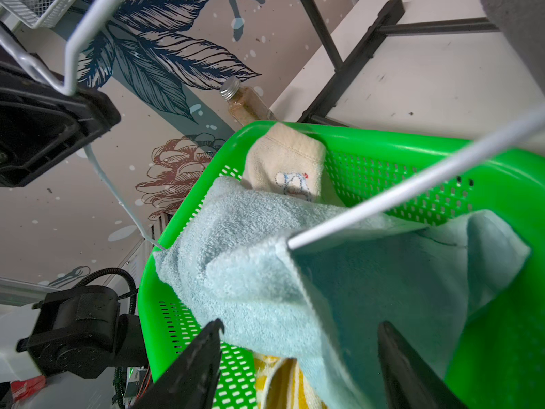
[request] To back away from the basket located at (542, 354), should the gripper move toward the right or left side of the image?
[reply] left
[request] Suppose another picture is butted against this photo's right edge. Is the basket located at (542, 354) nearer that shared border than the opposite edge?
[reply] yes
